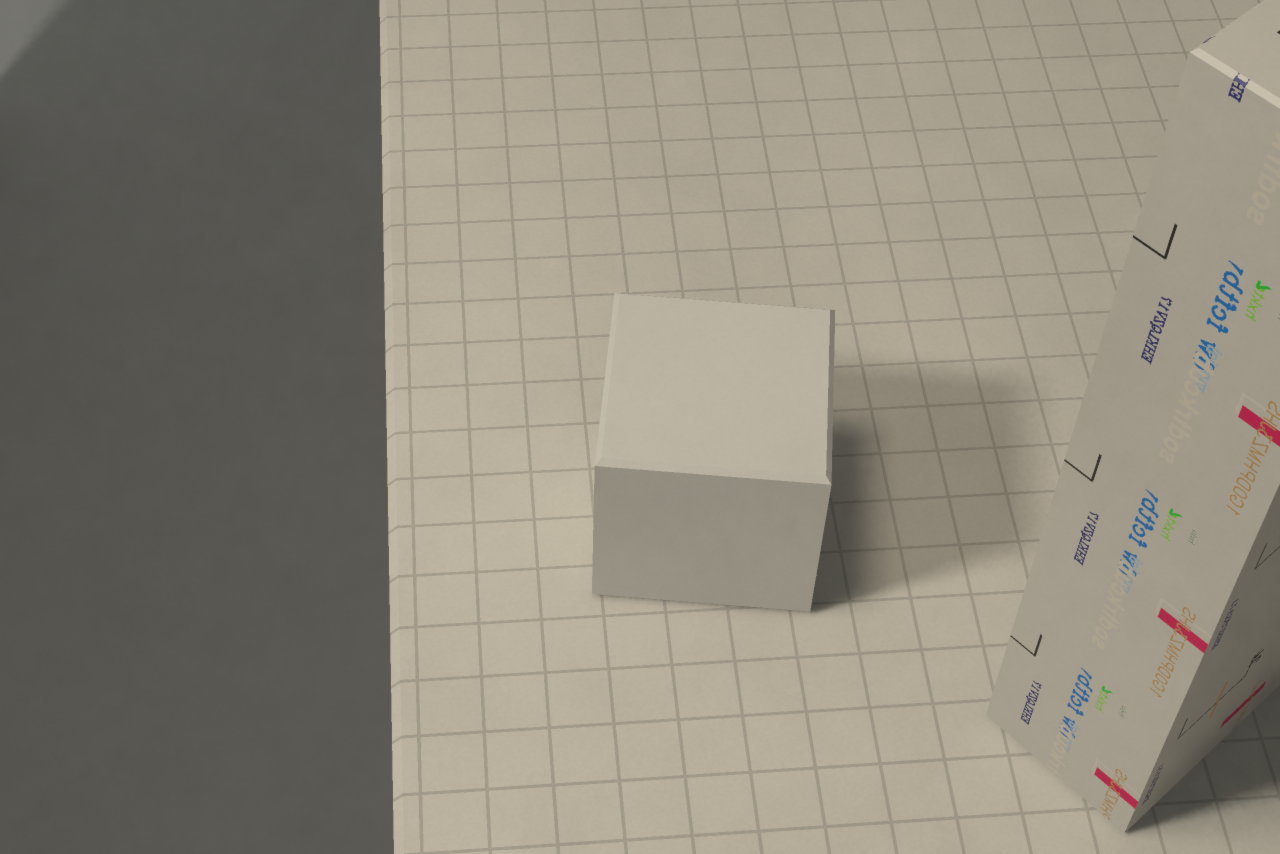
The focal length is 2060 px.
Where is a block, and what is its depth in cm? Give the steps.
Pixel: (713, 452)
Edges: (703, 602), (726, 302)
Apparent span = sqrt((726 - 703)**2 + (602 - 302)**2) = 301 px
Physical span ~ 6.2 cm
Depth = focal length * physical span / apparent span = 2060 * 6.2 / 301 = 42.4 cm
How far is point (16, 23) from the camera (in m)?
1.712
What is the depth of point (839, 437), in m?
0.461
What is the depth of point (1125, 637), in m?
0.364
